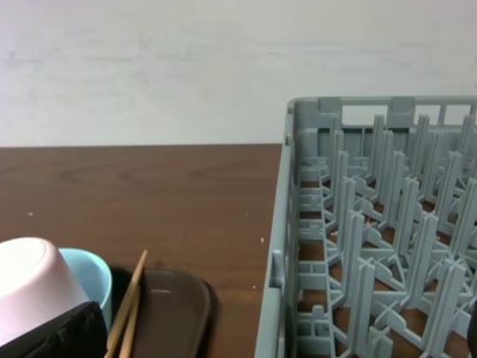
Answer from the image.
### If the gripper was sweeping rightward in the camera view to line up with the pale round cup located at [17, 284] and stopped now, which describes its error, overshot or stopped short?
overshot

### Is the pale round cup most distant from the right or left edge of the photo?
right

